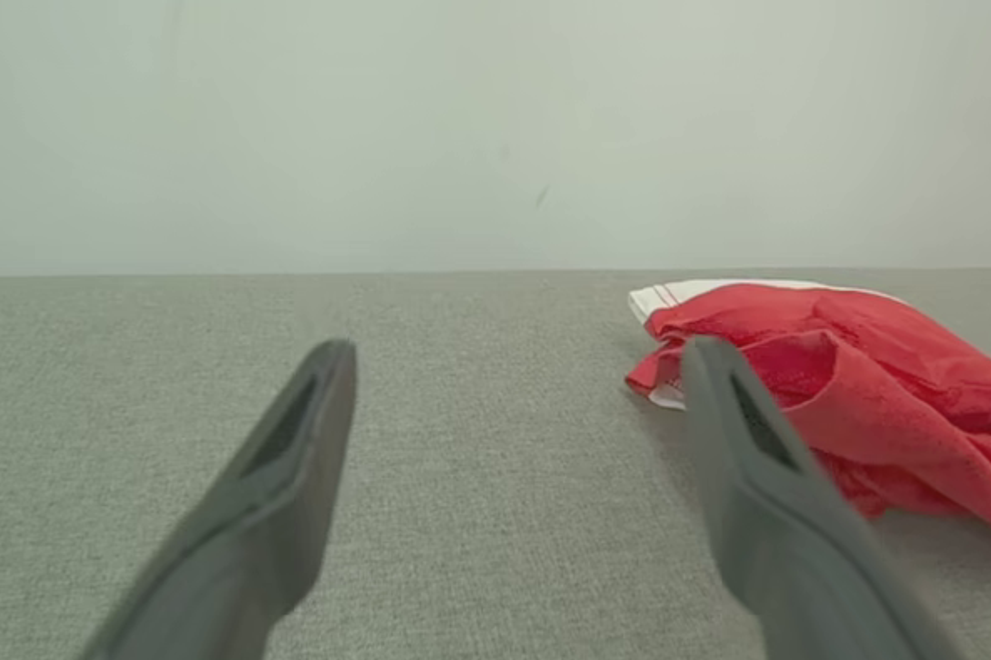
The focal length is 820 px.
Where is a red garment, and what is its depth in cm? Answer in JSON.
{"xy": [950, 435], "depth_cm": 23.2}
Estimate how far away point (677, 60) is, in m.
0.606
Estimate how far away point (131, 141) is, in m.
0.554
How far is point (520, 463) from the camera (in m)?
0.290
